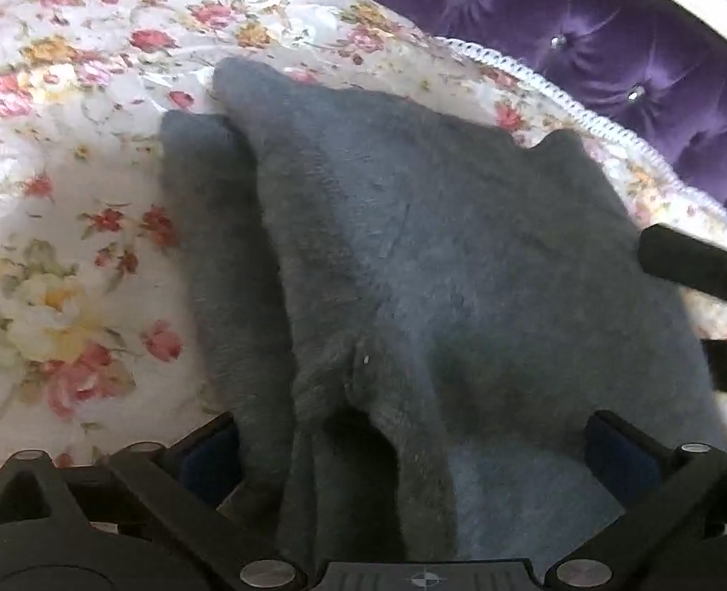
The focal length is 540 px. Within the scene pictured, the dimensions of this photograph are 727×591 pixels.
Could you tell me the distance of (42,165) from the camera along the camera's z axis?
0.522ft

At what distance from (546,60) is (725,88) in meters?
0.202

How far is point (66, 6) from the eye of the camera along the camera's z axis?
0.220 metres

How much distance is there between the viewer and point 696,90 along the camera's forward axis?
424 millimetres

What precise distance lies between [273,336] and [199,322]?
0.086 feet

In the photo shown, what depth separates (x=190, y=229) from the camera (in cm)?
16.7

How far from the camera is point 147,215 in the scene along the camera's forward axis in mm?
168

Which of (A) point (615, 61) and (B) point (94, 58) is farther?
(A) point (615, 61)

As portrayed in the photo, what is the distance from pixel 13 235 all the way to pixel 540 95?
397 mm

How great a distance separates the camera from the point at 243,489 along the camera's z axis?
0.116m

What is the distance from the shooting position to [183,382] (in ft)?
0.466

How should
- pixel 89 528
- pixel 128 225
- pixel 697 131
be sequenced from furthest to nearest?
pixel 697 131 → pixel 128 225 → pixel 89 528

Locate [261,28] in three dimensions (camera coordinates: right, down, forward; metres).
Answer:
(-0.063, -0.154, 0.280)

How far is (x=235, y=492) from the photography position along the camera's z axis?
116mm

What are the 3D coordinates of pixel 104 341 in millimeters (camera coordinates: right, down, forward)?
(-73, 13, 137)

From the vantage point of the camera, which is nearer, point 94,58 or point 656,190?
point 94,58

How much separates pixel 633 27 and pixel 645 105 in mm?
80

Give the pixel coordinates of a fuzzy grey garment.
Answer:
(430, 259)
